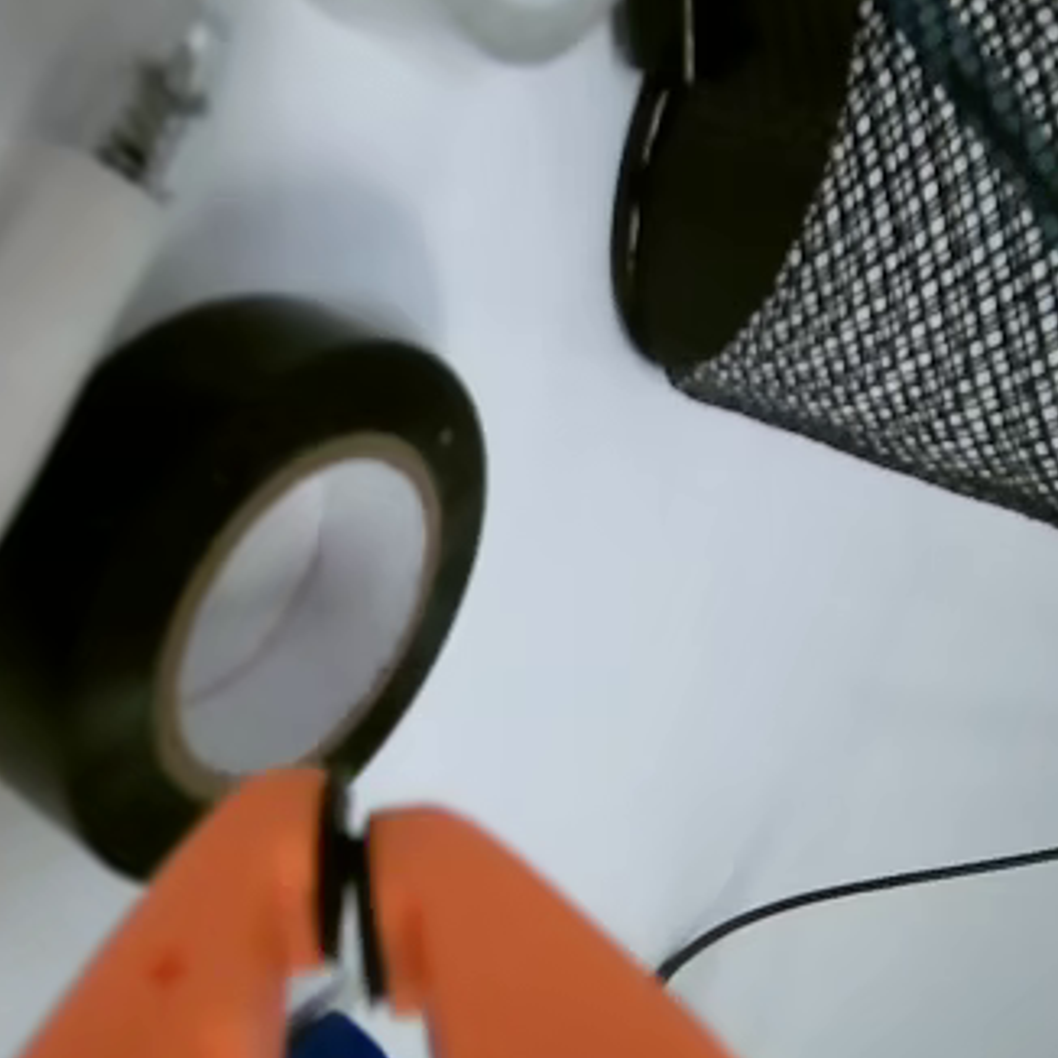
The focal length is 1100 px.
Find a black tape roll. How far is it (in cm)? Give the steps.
Position in the image: (251, 404)
Edges: (82, 838), (369, 332)
Apparent size = √((369 − 82)² + (838 − 332)²) = 582 px
Physical size ≈ 5.5 cm
Depth = focal length × physical size ÷ apparent size = 1100 × 5.5 ÷ 582 = 10.4 cm
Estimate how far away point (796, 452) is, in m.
0.314
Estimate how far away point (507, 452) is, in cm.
17.5
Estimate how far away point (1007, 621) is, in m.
0.591
